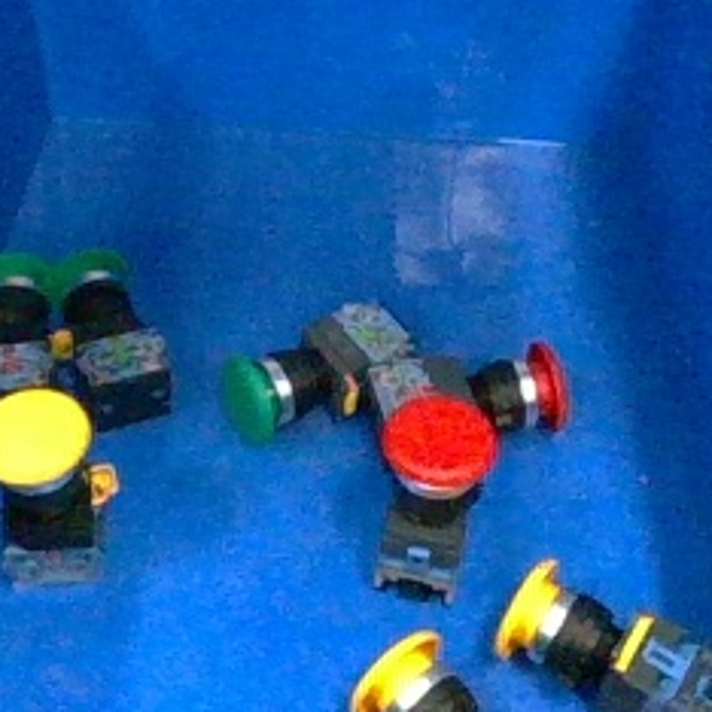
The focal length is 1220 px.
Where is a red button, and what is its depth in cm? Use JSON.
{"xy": [439, 445], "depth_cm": 43.6}
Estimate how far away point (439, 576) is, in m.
0.45
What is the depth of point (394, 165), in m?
0.67
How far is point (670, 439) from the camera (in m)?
0.51
